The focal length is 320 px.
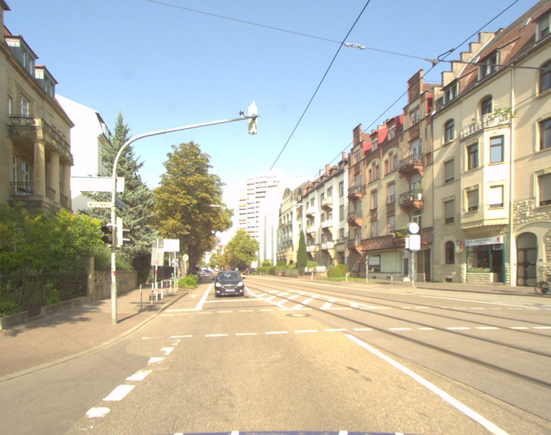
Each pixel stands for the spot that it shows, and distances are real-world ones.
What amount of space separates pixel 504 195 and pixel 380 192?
16.0m

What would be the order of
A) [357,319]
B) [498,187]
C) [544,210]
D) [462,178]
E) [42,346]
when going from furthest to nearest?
[462,178] → [498,187] → [544,210] → [357,319] → [42,346]

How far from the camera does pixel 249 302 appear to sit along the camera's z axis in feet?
50.1

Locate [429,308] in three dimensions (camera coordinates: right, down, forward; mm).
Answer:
(5961, 3659, 13085)

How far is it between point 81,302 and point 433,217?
2983cm

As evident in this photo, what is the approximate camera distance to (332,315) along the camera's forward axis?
35.2 feet

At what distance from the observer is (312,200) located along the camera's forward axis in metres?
62.6

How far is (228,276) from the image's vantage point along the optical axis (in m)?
18.5

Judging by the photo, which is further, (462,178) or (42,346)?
(462,178)

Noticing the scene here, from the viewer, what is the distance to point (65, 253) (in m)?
11.2

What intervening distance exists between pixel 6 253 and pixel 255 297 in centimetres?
1186

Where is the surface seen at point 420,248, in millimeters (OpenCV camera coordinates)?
(13580, 3209, 32760)

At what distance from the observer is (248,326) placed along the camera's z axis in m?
8.82

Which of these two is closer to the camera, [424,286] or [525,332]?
[525,332]

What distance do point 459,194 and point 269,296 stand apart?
1957 cm

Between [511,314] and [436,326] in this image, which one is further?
[511,314]

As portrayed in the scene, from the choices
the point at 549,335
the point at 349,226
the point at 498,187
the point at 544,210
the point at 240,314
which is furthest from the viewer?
the point at 349,226

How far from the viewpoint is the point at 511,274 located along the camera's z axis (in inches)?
931

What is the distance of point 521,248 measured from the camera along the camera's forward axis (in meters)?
23.8

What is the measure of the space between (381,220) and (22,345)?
125 feet

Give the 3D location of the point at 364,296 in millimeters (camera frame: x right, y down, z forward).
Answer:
(4804, 4496, 18099)

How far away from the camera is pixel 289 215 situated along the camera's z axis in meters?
75.0

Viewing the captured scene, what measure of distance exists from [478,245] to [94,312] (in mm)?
26829
